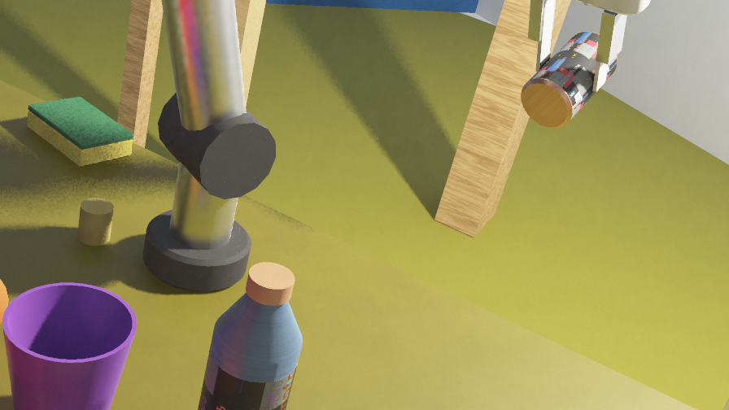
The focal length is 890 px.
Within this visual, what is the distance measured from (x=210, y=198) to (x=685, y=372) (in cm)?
201.2

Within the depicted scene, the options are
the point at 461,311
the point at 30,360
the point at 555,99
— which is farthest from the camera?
the point at 555,99

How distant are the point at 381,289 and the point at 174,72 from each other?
30.1 cm

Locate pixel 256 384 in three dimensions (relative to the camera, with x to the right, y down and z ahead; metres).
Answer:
(-0.070, 0.116, 0.574)

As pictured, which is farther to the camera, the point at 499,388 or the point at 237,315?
the point at 499,388

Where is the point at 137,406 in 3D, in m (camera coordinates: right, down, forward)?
(-0.170, 0.150, 0.661)

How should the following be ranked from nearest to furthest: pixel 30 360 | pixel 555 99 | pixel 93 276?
pixel 30 360
pixel 93 276
pixel 555 99

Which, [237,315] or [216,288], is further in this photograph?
[216,288]

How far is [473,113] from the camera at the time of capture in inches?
105.37

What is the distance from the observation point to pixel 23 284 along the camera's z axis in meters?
0.75

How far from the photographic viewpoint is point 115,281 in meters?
0.79

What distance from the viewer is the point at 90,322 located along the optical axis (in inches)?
24.83

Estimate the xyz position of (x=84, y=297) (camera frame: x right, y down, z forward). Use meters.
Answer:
(-0.198, 0.065, 0.624)

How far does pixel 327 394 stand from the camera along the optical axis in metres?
0.72

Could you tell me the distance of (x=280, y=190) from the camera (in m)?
2.79

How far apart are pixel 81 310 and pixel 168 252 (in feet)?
0.53

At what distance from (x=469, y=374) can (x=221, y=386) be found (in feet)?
0.93

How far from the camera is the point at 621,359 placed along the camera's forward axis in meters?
2.42

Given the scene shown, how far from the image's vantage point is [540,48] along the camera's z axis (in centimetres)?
102.9

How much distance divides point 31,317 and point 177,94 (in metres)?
0.22

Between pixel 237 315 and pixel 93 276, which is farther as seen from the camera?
pixel 93 276

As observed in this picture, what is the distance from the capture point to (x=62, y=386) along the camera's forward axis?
0.56m

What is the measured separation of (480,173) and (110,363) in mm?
2233
